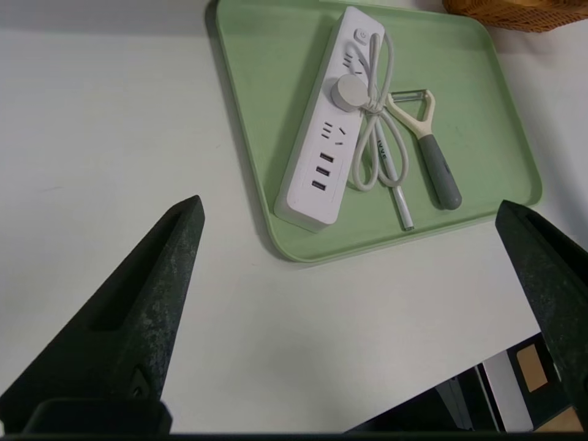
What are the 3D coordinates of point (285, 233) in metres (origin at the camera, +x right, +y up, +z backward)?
(-0.007, -0.011, -0.344)

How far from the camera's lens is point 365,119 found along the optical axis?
389 mm

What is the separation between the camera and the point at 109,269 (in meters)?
0.289

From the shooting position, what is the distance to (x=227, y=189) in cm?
33.6

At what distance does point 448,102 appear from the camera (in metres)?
0.468

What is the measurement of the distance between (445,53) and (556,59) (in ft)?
0.835

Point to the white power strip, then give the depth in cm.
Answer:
(328, 122), 35.3 cm

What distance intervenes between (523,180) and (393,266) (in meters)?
0.244

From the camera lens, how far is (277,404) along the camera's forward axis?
0.307m

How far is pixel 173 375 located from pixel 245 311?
0.069 meters

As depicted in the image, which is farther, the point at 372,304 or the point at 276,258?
the point at 372,304

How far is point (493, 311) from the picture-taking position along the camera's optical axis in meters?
0.415

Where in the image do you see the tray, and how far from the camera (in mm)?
(490, 103), 501 mm

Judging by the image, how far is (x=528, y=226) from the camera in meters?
0.103

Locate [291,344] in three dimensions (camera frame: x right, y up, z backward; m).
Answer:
(-0.002, -0.101, -0.323)

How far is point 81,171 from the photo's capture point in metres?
0.298

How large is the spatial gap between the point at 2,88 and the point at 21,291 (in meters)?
0.146

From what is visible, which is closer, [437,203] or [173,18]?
[173,18]

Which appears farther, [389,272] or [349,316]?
[389,272]
